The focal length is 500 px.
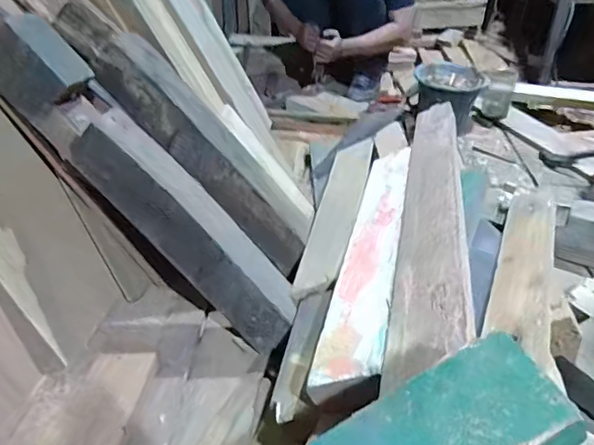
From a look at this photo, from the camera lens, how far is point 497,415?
0.406 meters

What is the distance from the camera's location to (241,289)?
0.893 m

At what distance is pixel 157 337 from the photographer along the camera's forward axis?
3.219 feet

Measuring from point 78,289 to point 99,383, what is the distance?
0.283 m

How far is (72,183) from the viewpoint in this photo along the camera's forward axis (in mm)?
908

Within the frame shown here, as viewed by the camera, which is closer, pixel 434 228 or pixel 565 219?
pixel 434 228

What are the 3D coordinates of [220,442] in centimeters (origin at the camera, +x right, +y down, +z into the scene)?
(-12.3, 35.4, 81.1)

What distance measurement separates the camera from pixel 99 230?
38.76 inches

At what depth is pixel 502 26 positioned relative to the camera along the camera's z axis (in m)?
2.138

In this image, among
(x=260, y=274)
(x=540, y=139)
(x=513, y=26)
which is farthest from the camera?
(x=513, y=26)

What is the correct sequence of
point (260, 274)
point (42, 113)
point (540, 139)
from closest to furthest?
point (42, 113), point (260, 274), point (540, 139)

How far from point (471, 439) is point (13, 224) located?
83.2cm

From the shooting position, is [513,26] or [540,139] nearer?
[540,139]

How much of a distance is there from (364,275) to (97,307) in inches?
22.10

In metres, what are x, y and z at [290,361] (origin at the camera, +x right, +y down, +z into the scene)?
(-0.010, 0.218, 0.787)

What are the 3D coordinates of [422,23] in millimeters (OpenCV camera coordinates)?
(534, -847, 2151)

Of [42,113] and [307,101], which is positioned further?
[307,101]

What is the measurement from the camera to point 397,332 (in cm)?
65.2

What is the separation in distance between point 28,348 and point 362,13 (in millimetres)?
1352

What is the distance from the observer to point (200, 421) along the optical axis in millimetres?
831

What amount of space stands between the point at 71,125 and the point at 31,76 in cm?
8.8

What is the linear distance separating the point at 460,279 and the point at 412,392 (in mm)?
279

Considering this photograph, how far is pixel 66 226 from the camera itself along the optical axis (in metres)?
0.998
